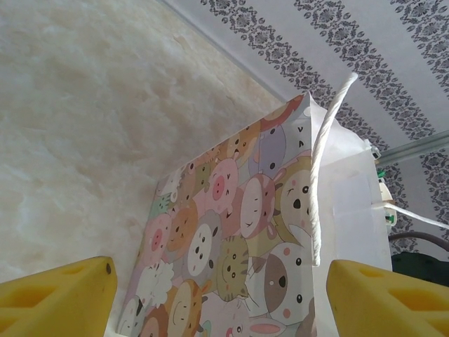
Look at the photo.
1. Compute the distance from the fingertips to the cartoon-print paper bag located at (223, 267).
5.6 in
